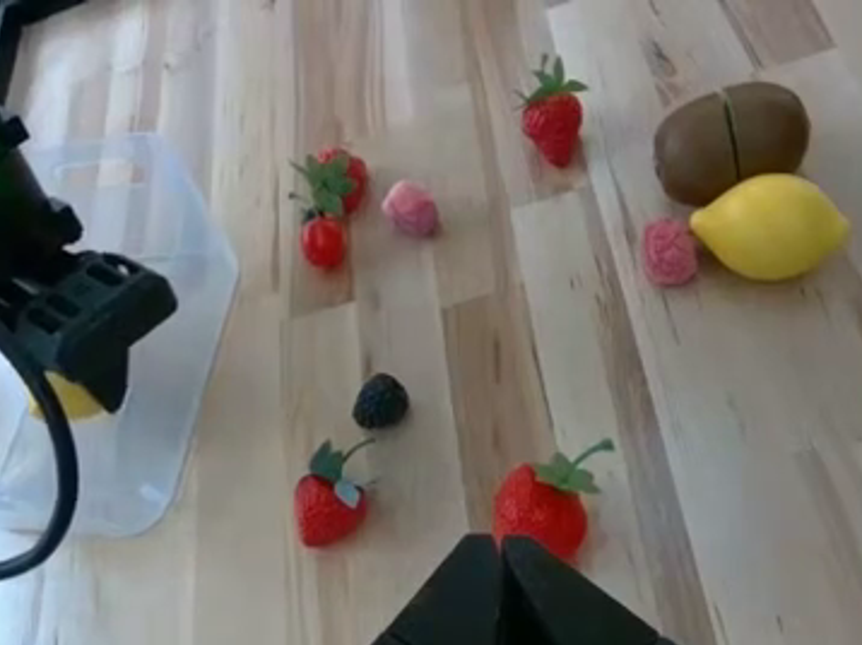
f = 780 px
Measure how far the strawberry seen at (328,496) is from the gripper's fingertips. In inches, please.
9.2 in.
Measure how far the kiwi seen at (730,135) is from the gripper's fingertips. In inches, please.
11.3 in.
Measure how far the dark berry is from the gripper's fingertips. In inches, please.
9.7 in.
